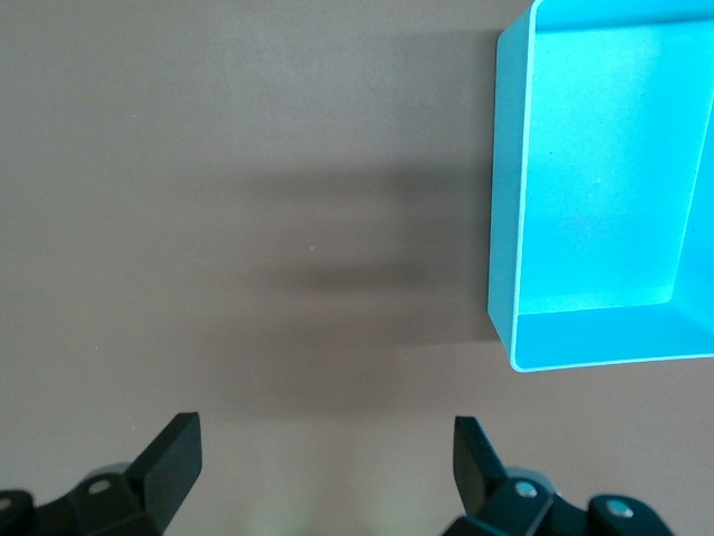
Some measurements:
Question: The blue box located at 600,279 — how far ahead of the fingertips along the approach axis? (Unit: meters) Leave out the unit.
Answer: 0.331

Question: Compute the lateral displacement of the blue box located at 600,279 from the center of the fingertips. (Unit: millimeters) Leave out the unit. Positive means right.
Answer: +291

